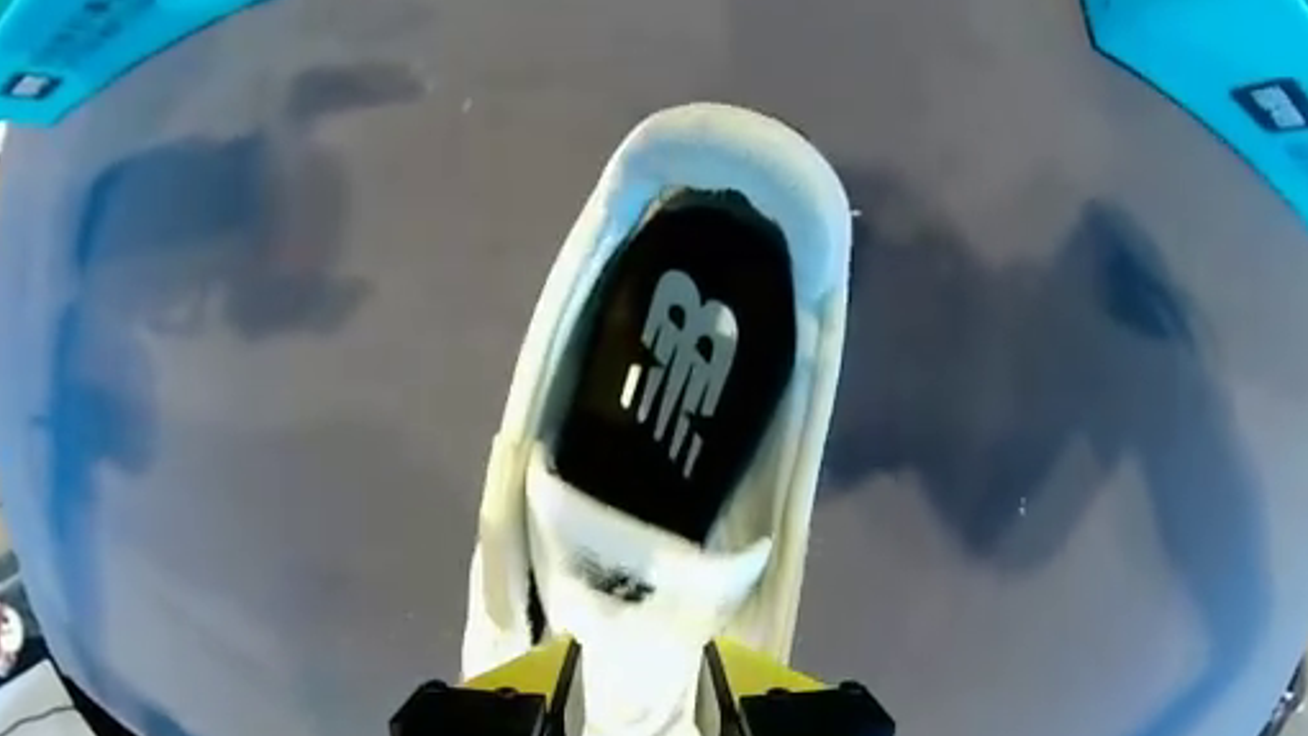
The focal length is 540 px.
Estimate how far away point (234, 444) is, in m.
0.227
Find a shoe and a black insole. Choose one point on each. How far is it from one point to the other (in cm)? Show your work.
Shoe: at (655, 452), depth ≈ 16.5 cm
Black insole: at (691, 311), depth ≈ 15.1 cm
Gap across the image ≈ 4.2 cm
Depth gap = 16.5 - 15.1 = 1.4 cm
Total distance = √(gap across the image² + depth gap²) = √(4.2² + 1.4²) = 4.4 cm
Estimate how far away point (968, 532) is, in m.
0.211
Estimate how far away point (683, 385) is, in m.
0.159
